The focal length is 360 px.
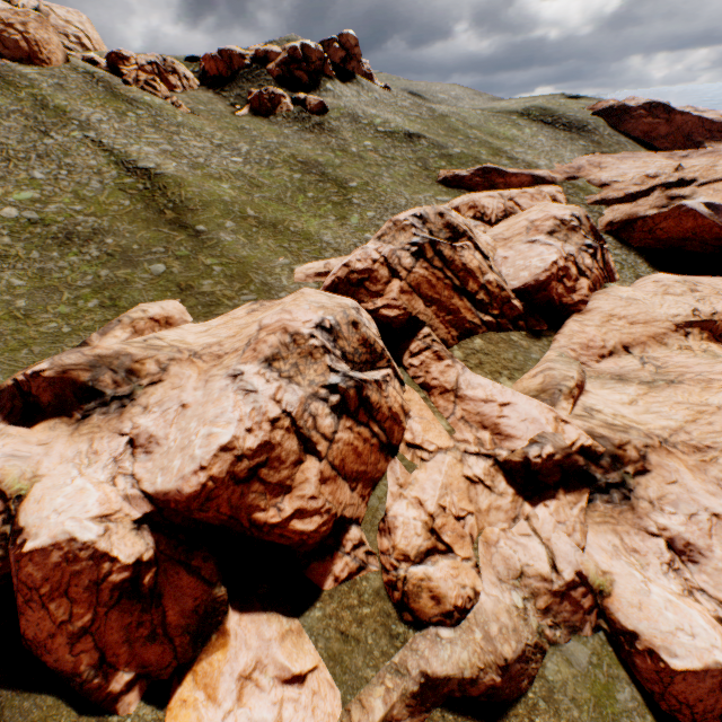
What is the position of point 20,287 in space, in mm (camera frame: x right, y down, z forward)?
(-24423, -5306, 25922)

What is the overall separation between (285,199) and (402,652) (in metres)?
41.8

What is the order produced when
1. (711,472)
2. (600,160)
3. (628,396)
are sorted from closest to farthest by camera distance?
(711,472)
(628,396)
(600,160)

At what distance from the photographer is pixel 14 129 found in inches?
1446

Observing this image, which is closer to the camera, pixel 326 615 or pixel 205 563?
pixel 205 563

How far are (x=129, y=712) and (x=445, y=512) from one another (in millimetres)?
14720

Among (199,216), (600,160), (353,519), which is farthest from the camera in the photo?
(600,160)

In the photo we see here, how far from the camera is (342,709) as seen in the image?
1421cm

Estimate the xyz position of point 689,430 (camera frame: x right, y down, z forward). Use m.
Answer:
(19.54, 4.12, 21.45)

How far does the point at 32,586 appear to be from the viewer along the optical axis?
13266 mm

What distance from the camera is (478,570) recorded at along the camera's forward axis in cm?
1795

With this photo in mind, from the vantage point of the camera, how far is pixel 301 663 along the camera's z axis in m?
14.5

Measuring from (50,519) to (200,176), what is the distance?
36.8m

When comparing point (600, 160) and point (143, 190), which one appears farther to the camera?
point (600, 160)

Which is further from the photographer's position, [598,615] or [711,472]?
[711,472]

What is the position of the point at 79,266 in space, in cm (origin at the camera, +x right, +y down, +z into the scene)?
(-2215, -741, 2841)

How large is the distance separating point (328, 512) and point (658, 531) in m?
16.8

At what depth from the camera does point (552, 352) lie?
2859cm

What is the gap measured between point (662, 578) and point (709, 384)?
44.3 ft

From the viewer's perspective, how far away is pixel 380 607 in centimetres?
1655

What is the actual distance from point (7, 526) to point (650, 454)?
105ft

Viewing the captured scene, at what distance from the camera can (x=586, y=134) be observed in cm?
6794

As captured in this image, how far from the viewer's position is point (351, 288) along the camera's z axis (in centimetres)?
2773
